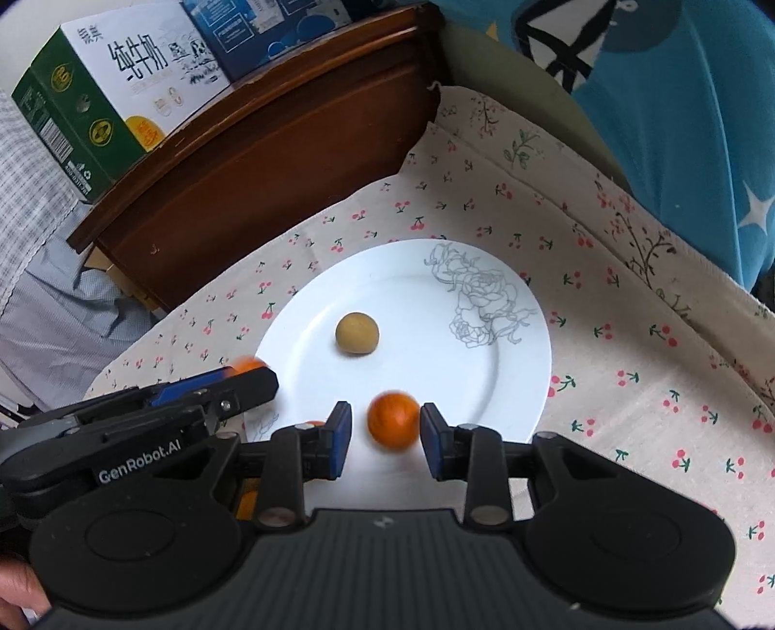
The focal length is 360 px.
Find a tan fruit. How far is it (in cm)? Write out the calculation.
Pixel: (357, 333)
Endpoints: (335, 334), (379, 334)
Size in pixels = 379 - 335 = 44 px
True size ~ 2.9 cm
Depth = focal length * true size / size in pixels = 360 * 2.9 / 44 = 23.7 cm
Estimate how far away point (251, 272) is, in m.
0.364
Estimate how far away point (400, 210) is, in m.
0.331
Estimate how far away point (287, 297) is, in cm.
31.8
